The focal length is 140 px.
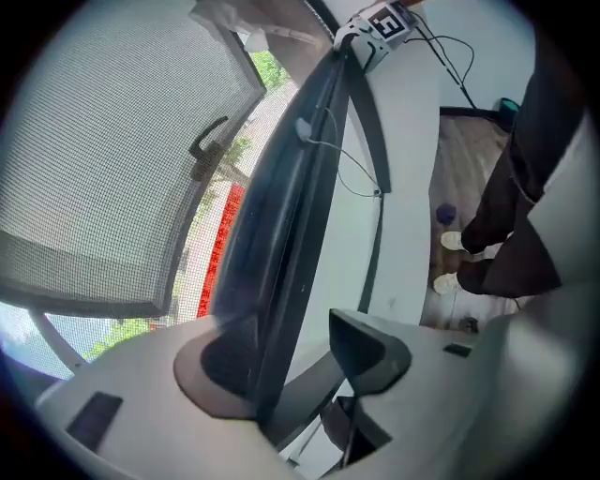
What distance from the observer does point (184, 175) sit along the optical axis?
273 millimetres

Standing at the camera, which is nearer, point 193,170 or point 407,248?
point 193,170

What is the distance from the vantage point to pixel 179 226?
274mm

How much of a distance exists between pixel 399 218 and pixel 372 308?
22.95 inches

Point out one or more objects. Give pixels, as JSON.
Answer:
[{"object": "bar", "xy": [280, 234]}]

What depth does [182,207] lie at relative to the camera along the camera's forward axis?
279 mm

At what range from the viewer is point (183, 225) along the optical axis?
0.278 m

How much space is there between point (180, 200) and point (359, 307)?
3.085 feet

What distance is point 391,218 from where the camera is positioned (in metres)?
0.817

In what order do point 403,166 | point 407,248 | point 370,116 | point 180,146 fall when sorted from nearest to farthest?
1. point 180,146
2. point 370,116
3. point 403,166
4. point 407,248

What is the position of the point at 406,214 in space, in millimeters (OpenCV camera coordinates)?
(684, -163, 776)

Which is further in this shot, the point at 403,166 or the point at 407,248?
the point at 407,248

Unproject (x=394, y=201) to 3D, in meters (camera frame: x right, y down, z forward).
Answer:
(0.635, -0.259, 0.833)

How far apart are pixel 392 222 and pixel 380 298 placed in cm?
47.8

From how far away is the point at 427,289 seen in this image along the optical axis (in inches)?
24.02

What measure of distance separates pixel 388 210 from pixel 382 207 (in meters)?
0.048

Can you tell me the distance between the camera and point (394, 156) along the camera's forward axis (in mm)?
584

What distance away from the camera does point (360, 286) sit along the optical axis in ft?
2.388
